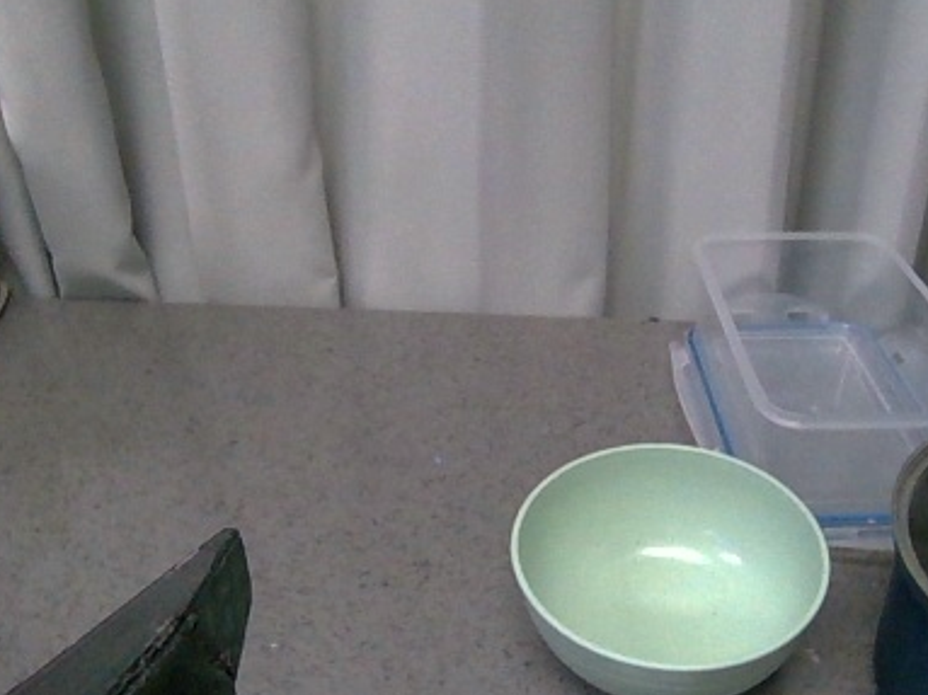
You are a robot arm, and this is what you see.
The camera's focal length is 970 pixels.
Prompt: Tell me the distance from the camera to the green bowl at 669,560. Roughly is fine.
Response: 47 cm

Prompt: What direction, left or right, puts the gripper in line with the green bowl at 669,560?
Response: right

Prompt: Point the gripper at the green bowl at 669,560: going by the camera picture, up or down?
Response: down

